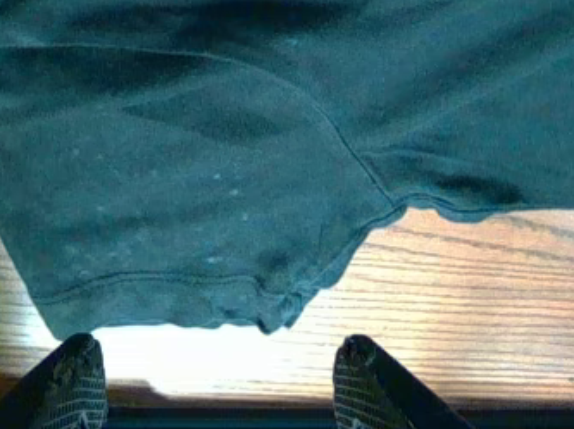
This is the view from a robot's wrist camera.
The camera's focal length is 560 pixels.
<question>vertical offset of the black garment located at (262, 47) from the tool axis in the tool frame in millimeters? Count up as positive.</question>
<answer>27</answer>
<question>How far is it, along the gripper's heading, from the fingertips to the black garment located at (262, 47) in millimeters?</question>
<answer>107</answer>
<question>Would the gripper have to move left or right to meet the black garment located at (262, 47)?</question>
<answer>right</answer>
